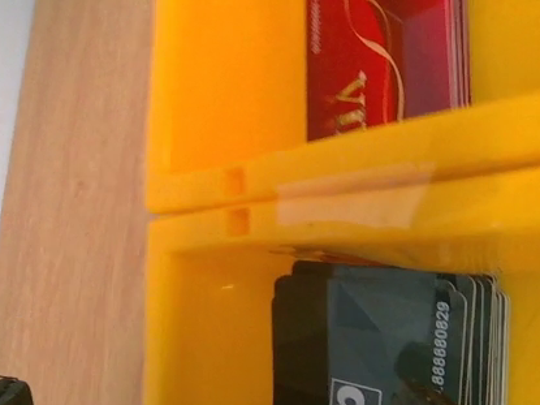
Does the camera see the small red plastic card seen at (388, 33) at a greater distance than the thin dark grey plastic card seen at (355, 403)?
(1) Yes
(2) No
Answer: (1) Yes
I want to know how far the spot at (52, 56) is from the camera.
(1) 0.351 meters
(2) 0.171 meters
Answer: (1) 0.351 meters
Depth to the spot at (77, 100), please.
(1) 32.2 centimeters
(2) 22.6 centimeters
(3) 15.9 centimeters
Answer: (1) 32.2 centimeters
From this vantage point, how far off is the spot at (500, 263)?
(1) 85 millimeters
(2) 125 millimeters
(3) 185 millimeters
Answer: (2) 125 millimeters
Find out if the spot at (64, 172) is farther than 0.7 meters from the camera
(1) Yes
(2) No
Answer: (2) No
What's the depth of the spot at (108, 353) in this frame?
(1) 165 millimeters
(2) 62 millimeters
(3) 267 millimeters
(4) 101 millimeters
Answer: (3) 267 millimeters
